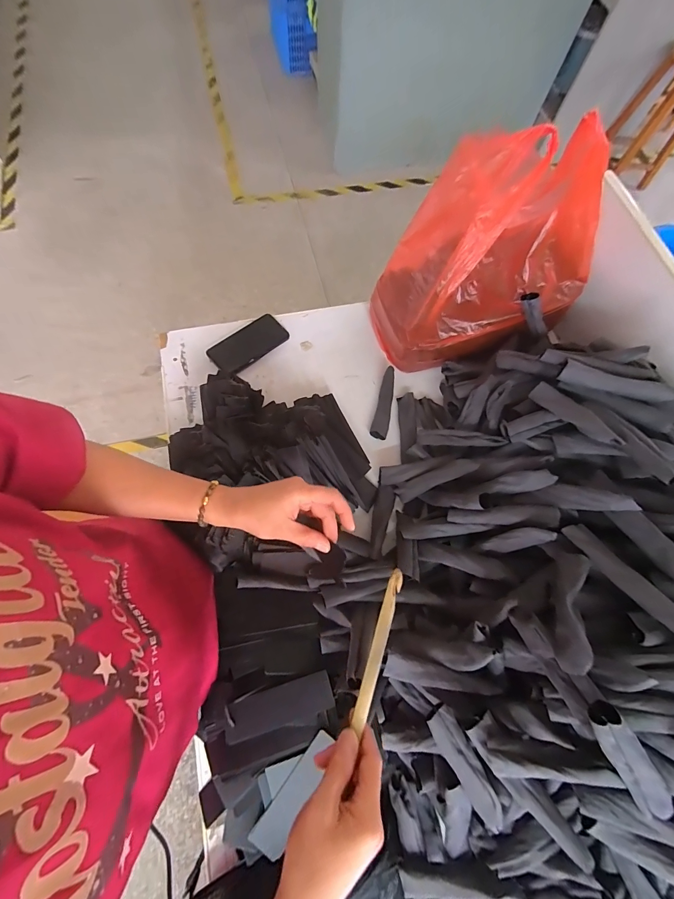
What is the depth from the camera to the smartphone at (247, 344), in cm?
74.1
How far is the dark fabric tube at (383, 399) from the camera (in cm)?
70.6
